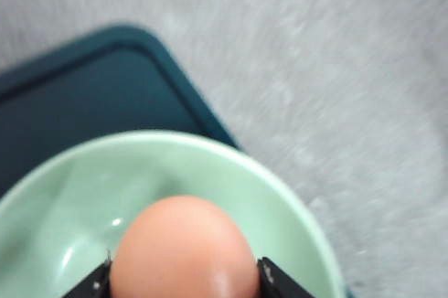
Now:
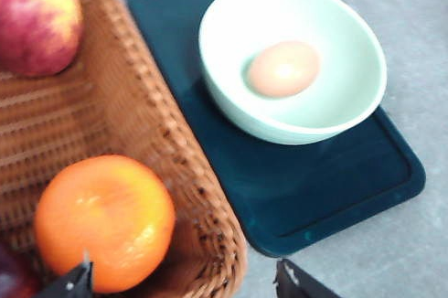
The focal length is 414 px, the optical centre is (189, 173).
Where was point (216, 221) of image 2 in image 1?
out of view
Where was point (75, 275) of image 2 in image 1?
on the gripper
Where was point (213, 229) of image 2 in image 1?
out of view
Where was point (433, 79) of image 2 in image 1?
[420, 195]
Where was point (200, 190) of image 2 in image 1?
out of view
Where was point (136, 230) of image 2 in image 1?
out of view
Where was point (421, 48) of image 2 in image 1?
[396, 139]
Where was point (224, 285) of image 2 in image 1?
out of view
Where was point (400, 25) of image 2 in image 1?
[359, 101]
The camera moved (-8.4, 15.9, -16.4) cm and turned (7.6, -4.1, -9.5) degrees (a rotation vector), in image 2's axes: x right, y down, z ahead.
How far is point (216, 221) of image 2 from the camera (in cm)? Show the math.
Same point in image 1: out of view, so can't triangulate
Estimated depth: about 23.7 cm
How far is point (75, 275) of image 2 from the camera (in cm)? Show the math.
Same point in image 1: it moves with the camera, so can't triangulate
Estimated depth: about 11.4 cm
